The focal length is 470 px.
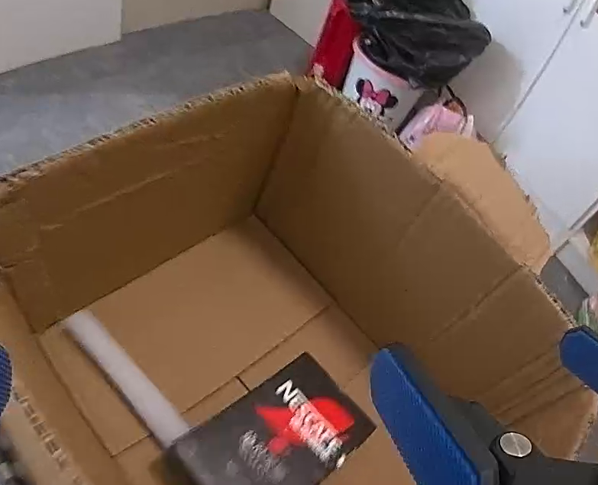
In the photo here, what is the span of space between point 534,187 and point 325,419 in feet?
3.837

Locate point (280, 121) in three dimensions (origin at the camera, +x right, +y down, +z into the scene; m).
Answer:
(-0.011, -0.081, 0.309)

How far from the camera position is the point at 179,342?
311 mm

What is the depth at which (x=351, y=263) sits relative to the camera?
1.127 feet

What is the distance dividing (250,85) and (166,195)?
85mm

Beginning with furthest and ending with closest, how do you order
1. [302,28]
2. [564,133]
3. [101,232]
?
1. [302,28]
2. [564,133]
3. [101,232]

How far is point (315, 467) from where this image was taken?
25.9 centimetres

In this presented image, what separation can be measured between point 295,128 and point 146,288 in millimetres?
155

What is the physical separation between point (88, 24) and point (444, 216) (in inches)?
47.18

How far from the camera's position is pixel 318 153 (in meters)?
0.317

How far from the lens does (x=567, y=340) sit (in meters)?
0.163

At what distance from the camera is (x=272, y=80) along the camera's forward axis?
10.76 inches

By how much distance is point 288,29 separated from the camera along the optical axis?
4.932 feet

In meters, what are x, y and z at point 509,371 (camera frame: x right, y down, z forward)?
(0.143, 0.084, 0.282)

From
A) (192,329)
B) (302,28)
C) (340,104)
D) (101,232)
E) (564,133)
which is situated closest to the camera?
(101,232)

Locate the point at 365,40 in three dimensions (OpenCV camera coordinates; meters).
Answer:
(0.183, -0.492, 1.083)

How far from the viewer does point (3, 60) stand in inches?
38.59

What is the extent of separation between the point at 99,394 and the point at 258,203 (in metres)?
0.195

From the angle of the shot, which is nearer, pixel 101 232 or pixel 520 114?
pixel 101 232

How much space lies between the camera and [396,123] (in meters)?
1.217

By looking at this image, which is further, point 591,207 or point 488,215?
point 591,207

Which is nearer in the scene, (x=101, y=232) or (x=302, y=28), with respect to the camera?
(x=101, y=232)

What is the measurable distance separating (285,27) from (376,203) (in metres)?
1.406
